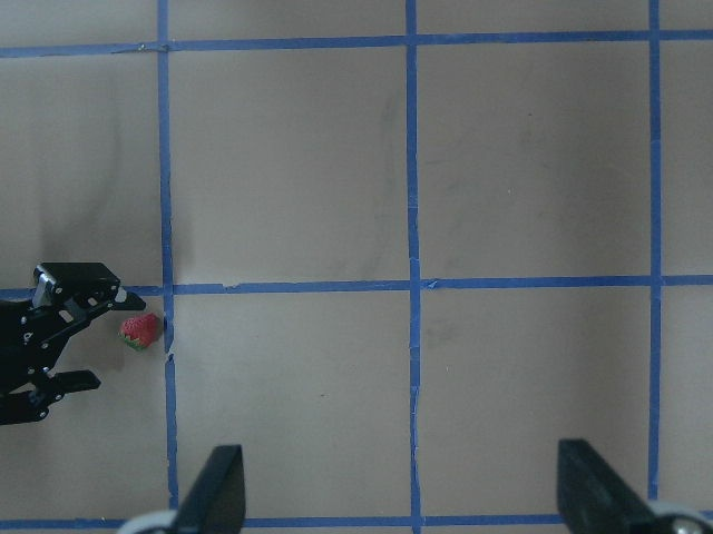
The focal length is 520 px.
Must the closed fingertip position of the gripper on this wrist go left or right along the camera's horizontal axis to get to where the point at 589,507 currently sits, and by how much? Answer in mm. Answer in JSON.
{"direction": "right", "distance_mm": 44}

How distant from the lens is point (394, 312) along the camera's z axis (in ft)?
1.680

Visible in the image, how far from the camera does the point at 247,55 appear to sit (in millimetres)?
502

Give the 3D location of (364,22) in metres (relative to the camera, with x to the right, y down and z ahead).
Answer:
(0.007, -0.238, 0.500)

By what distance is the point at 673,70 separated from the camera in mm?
498

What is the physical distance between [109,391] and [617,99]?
0.577 metres

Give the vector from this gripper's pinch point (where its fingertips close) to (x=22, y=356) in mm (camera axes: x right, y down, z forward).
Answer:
(-262, 8, 224)

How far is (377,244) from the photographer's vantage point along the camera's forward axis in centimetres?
50.9

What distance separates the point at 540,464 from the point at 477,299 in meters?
0.178

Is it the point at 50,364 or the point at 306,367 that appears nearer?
the point at 50,364

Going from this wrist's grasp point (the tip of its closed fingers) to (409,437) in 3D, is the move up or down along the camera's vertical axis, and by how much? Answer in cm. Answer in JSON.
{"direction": "down", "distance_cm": 11.2}

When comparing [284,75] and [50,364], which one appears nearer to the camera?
[50,364]

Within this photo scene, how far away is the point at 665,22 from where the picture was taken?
49.7 centimetres

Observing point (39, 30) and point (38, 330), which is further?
point (39, 30)

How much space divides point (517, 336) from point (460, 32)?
0.302 metres

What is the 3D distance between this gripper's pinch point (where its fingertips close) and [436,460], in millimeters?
387

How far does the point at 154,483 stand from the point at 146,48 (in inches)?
17.01

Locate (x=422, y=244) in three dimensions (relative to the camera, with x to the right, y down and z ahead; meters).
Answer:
(0.064, -0.024, 0.509)

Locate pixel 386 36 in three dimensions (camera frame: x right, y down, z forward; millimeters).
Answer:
(27, -225, 501)

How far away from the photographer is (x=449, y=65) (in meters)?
0.501

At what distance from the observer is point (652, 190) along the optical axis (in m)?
0.504

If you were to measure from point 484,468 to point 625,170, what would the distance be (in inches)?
12.84

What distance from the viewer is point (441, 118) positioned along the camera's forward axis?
1.651 ft

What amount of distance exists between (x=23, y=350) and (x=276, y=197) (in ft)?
0.812

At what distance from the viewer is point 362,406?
516 mm
